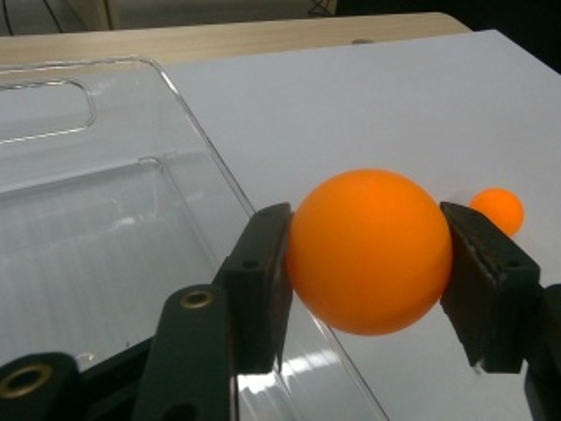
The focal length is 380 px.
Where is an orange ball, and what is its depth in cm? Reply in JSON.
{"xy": [497, 202], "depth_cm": 27.3}
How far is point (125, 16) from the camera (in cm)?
155.5
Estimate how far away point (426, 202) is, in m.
0.080
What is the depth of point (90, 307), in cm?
19.6
